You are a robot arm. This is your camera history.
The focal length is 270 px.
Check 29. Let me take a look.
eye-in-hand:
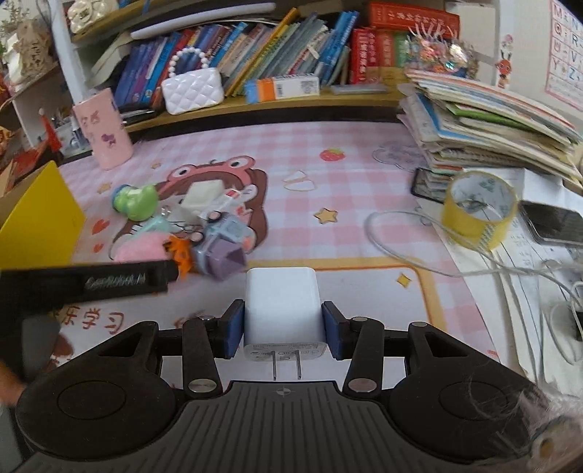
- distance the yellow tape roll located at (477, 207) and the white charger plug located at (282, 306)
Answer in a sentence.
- The yellow tape roll located at (477, 207) and the white charger plug located at (282, 306) are 27.9 centimeters apart.
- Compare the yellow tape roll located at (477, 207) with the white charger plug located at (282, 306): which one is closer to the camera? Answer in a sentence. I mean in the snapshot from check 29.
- Between the yellow tape roll located at (477, 207) and the white charger plug located at (282, 306), the one that comes first in depth is the white charger plug.
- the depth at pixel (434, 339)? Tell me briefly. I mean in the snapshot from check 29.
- Pixel (434, 339) has a depth from the camera of 7.6 centimeters.
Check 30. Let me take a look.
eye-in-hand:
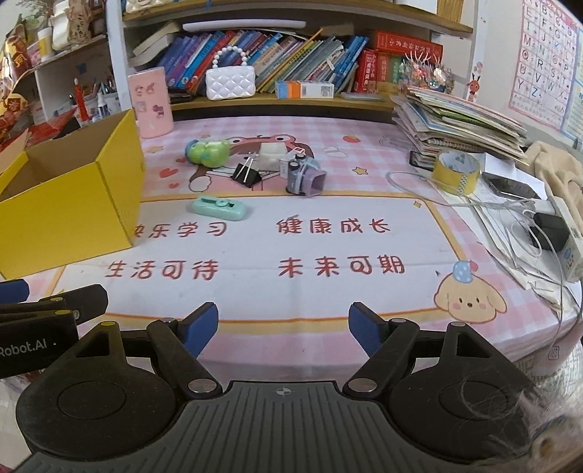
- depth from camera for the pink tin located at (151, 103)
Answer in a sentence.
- The pink tin located at (151, 103) is at a depth of 48.8 centimeters.
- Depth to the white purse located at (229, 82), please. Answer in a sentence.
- The camera sees the white purse located at (229, 82) at a depth of 57.7 centimeters.
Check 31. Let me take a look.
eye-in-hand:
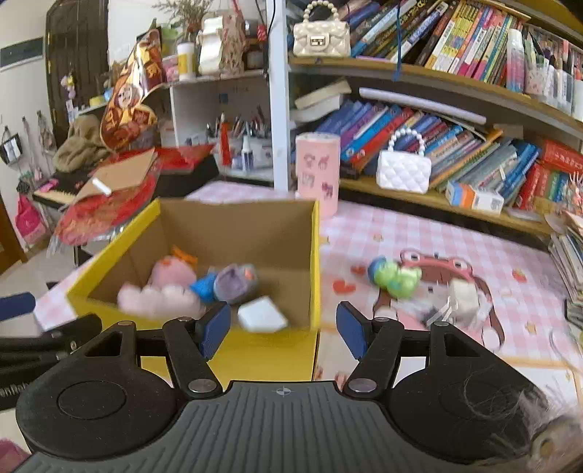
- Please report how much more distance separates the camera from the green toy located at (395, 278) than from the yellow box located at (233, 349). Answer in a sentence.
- The depth of the green toy located at (395, 278) minus the depth of the yellow box located at (233, 349) comes out to 14.7 centimeters.
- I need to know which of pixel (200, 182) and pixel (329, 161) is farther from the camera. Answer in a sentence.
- Comparing pixel (329, 161) and pixel (200, 182), the more distant object is pixel (200, 182).
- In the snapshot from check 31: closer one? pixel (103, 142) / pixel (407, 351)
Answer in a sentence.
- Comparing pixel (103, 142) and pixel (407, 351), the smaller distance from the camera belongs to pixel (407, 351).
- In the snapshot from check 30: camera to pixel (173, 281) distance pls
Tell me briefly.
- Pixel (173, 281) appears at a camera distance of 25.7 centimeters.
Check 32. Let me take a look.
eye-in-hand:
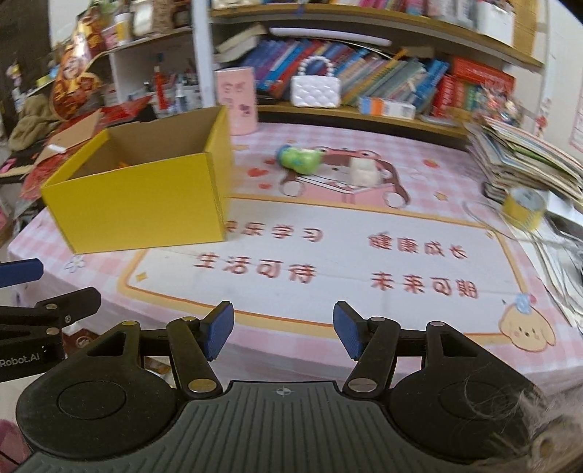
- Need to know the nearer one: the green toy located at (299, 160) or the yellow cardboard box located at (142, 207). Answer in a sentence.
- Weighing the green toy located at (299, 160) against the yellow cardboard box located at (142, 207) for camera distance, the nearer is the yellow cardboard box.
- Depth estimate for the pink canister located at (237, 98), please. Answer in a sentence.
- The camera sees the pink canister located at (237, 98) at a depth of 53.8 centimeters.
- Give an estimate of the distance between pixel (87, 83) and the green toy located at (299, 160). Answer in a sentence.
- Measured in 3D, the distance from pixel (87, 83) to the green toy located at (299, 160) is 86.2 centimeters.
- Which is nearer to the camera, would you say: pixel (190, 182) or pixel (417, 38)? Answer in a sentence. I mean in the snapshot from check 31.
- Between pixel (417, 38) and pixel (190, 182), the nearer to the camera turns out to be pixel (417, 38).
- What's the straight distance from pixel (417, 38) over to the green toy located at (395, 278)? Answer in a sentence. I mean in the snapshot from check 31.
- distance from pixel (417, 38) to the green toy located at (395, 278) is roughly 52.2 centimeters
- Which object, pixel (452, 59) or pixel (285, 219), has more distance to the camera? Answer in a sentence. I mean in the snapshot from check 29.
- Comparing pixel (285, 219) and pixel (452, 59), the more distant object is pixel (452, 59).
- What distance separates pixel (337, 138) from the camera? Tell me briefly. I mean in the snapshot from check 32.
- Pixel (337, 138) appears at a camera distance of 57.7 centimeters.
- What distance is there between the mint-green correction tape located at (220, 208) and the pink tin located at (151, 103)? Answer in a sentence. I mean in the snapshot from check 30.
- The distance from the mint-green correction tape located at (220, 208) to the pink tin located at (151, 103) is 37.4 centimeters.
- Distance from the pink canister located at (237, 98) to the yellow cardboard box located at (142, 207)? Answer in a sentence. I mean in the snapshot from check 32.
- Measured in 3D, the distance from the yellow cardboard box located at (142, 207) to the pink canister located at (237, 98) is 38.7 centimeters.
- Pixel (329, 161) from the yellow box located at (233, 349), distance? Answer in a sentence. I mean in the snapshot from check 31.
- Pixel (329, 161) and the yellow box located at (233, 349) sit about 39.1 centimeters from each other.
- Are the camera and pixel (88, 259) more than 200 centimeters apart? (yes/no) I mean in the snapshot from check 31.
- no
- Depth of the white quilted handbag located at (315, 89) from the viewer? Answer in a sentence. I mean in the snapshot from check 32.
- The camera is separated from the white quilted handbag located at (315, 89) by 60.3 centimeters.
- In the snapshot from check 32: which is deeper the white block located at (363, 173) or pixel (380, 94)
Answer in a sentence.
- As for the white block located at (363, 173) and pixel (380, 94), the farther away is pixel (380, 94).
